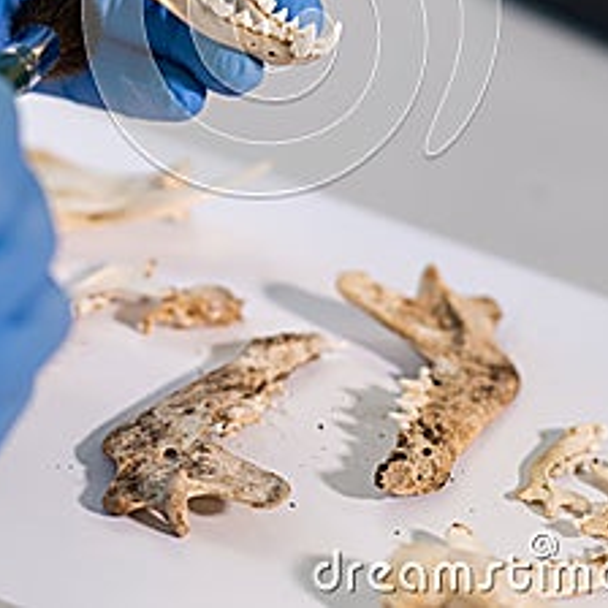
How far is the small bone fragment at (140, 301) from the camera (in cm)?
88.6
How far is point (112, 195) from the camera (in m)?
0.931
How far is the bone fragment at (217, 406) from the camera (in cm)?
81.5
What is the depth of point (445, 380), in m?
0.860
